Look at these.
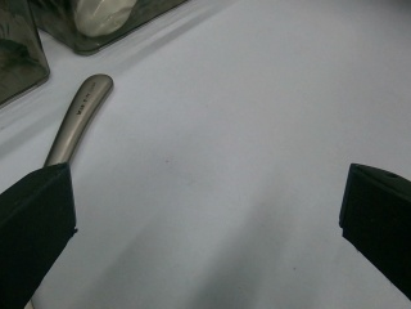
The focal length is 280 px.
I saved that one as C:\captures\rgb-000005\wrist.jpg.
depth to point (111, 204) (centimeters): 13.3
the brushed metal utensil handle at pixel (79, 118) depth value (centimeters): 15.2
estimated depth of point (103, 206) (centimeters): 13.2
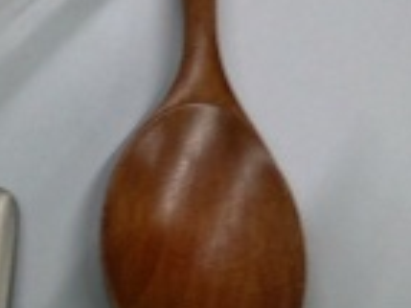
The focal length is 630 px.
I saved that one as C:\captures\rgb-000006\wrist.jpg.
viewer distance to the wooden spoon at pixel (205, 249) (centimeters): 12.4
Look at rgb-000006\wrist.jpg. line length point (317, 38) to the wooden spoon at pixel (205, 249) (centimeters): 8.0
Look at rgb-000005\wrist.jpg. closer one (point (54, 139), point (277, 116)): point (54, 139)
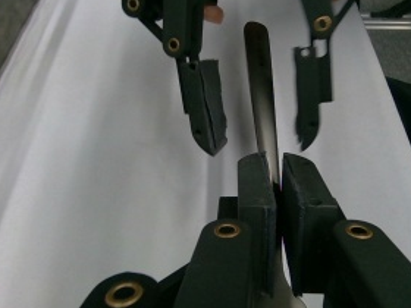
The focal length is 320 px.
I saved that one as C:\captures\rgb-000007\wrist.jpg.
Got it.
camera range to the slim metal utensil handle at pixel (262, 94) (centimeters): 12.5
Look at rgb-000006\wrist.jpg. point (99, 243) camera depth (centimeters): 13.7
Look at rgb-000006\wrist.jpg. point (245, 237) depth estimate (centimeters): 12.7
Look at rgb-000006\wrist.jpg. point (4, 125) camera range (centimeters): 14.7
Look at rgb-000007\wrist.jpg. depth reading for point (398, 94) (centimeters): 28.2
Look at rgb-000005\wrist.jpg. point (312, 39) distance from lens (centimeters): 25.7
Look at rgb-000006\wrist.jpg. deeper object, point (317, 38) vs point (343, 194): point (317, 38)
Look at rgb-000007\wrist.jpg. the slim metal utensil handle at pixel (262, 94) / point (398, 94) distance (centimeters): 22.8
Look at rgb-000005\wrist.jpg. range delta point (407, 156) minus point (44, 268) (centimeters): 12.0
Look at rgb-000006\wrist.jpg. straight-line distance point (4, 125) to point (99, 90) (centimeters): 2.5
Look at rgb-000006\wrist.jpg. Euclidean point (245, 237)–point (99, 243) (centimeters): 3.3
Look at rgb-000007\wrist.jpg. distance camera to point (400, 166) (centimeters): 17.5
